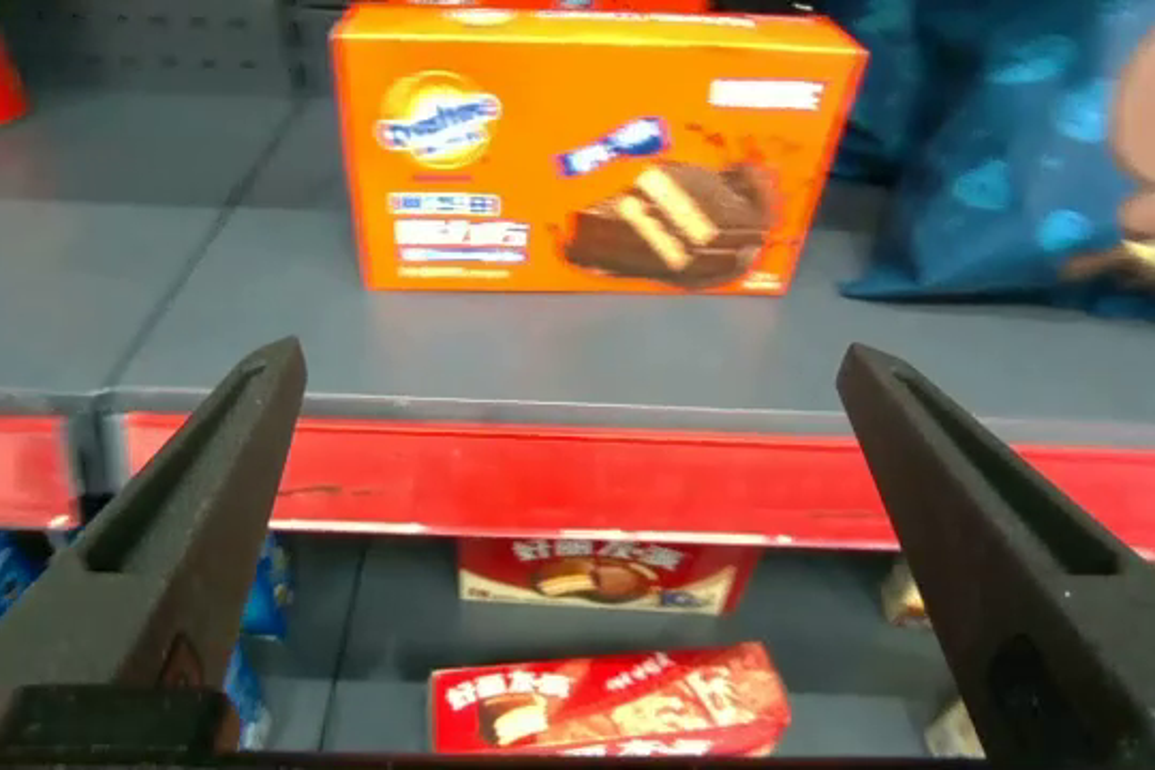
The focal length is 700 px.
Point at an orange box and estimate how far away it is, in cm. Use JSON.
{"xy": [589, 150], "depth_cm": 24.4}
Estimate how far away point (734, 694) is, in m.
0.503
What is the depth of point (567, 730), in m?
0.476
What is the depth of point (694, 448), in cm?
23.6
